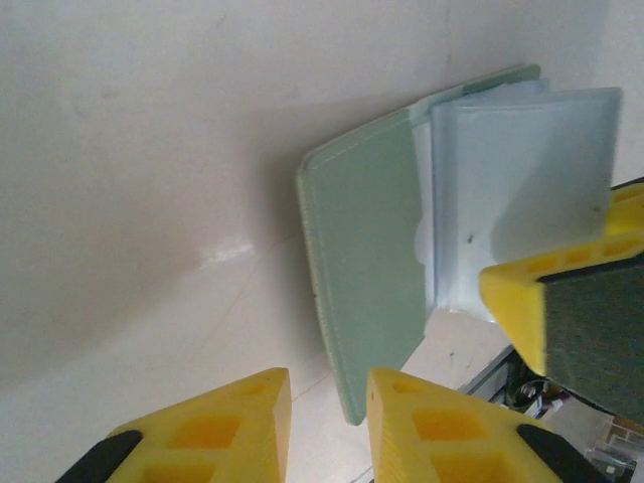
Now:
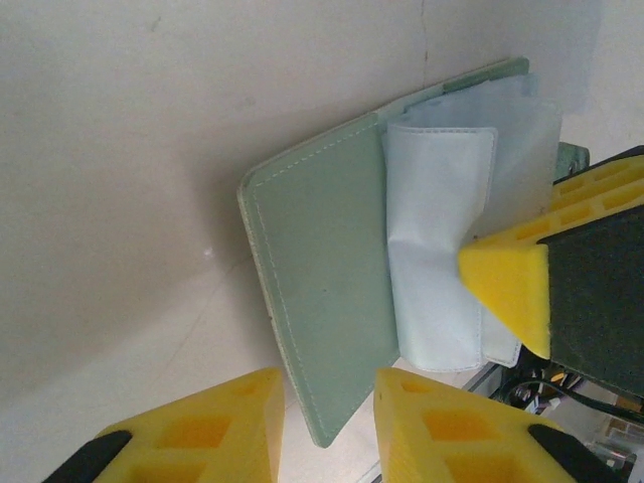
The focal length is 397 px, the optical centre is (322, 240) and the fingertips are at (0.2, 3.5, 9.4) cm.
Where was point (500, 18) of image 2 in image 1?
[517, 26]
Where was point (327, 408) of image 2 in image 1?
[360, 386]
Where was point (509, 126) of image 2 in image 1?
[531, 127]
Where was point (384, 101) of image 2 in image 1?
[414, 98]
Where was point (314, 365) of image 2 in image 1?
[351, 341]
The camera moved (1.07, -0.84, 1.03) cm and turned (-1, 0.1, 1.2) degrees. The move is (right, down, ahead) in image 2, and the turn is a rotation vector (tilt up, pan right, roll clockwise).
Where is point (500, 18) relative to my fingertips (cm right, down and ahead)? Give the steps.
In image 1: (517, 26)
Lens distortion: small
Without the rotation = (517, 26) rotated by (1, -0.1, -1.2) degrees = (513, 13)
Parallax in x = 513 - 500 = 13 px
Pixels from centre = 513 - 322 = 191 px
Depth = (focal length * move right - pixels from centre * move ahead) / parallax = (397 * 1.07 - 191 * 1.03) / 13 = (424.79 - 196.73) / 13 = 228.06 / 13 = 17.5 cm
Right of the camera ~ 8.0 cm
Down from the camera ~ -9.9 cm
Offset = (right, down, depth) - fingertips = (8.0, -9.9, 17.5) - (0.2, 3.5, 9.4) = (7.8, -13.4, 8.1) cm
Would closing now pinch that exact spot? no
